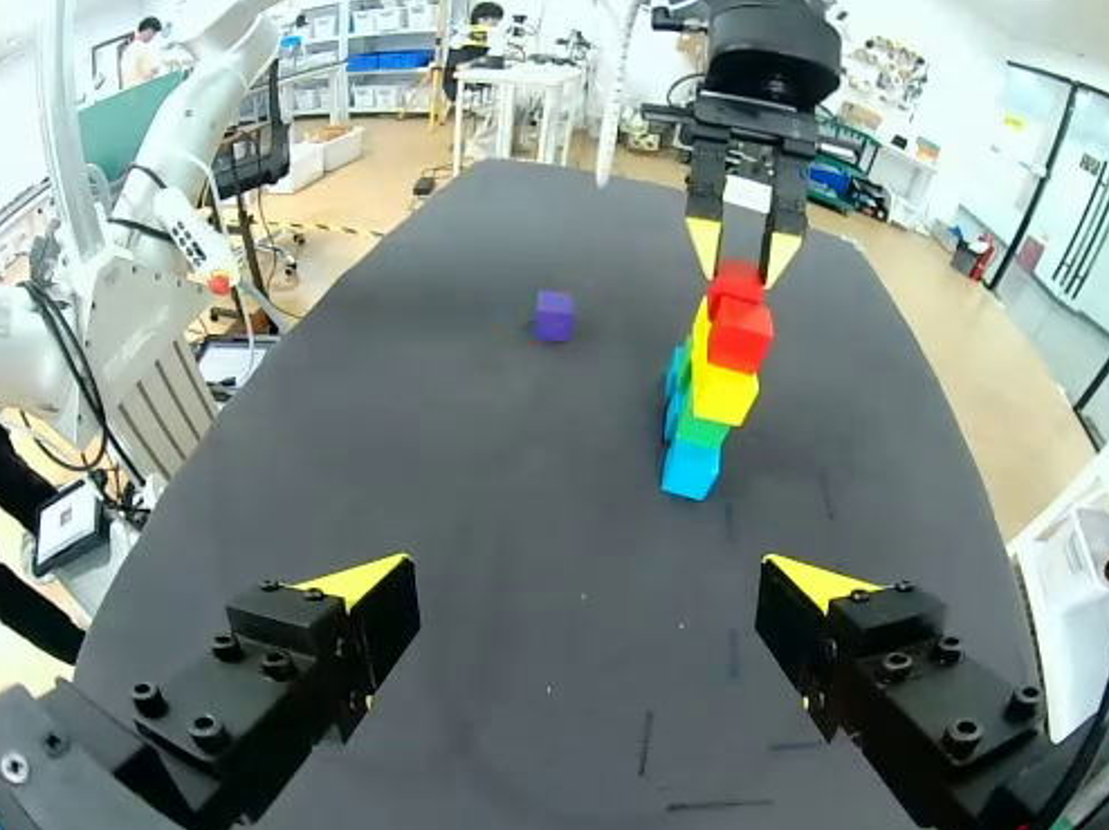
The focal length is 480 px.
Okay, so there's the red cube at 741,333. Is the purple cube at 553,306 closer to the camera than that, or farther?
farther

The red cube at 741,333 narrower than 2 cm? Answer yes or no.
no

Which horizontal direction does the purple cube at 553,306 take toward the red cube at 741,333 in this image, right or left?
right

